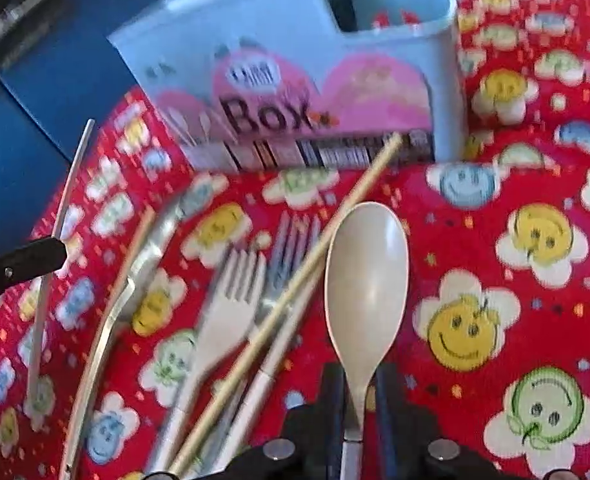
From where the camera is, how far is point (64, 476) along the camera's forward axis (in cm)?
16.4

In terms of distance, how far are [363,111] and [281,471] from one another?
0.529 feet

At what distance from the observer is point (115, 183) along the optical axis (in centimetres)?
31.9

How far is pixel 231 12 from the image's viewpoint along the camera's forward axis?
15.9cm

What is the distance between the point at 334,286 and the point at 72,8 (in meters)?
0.728

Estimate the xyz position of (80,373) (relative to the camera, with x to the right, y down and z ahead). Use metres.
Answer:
(-0.136, 0.078, 0.210)

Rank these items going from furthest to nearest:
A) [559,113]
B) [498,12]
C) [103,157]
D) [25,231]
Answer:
[25,231] > [103,157] > [498,12] > [559,113]

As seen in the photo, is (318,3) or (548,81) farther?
(548,81)

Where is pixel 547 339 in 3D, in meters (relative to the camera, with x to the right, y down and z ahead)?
(0.090, 0.035, 0.118)

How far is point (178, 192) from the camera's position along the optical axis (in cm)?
26.4

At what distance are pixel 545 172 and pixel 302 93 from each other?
4.85 inches

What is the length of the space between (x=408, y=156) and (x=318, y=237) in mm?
64

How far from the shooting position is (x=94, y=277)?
10.06 inches

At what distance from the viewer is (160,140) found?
34.4 centimetres

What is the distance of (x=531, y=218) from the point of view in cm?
14.9

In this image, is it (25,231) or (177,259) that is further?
(25,231)

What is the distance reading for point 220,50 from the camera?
0.179 m
